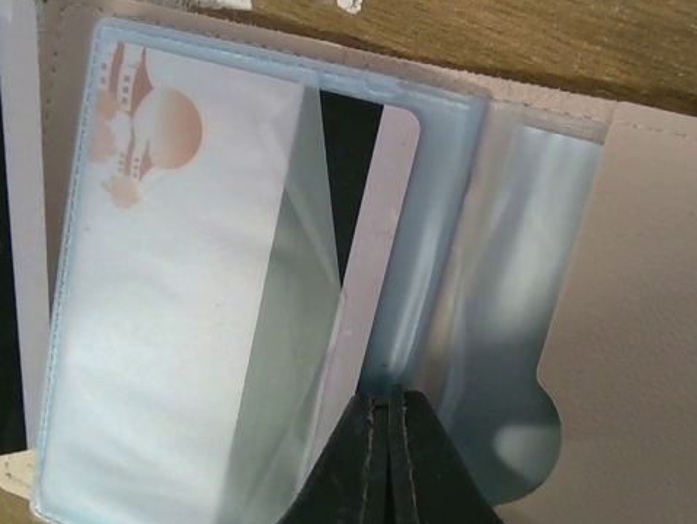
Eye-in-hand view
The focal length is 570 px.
What's the camera depth reading for the surface at (501, 163), in cm? Roughly is fine. Answer in a sentence.
Answer: I'd estimate 8 centimetres.
Give me the depth of the orange motif at (172, 130). Give it in cm. Roughly is fine. Tell me briefly.
Answer: 9 centimetres or so.
From where the camera stands, is the surface at (620, 57) or the surface at (70, 271) closer? Answer in a sentence.
Answer: I'd say the surface at (620, 57).
Find out if the surface at (443, 42) is farther than 20 centimetres from the camera
Return a boolean.
Answer: false
Can you tell how far the surface at (92, 192) is from the camera, in cm? Roughly is fine. Tell me briefly.
Answer: Around 10 centimetres.
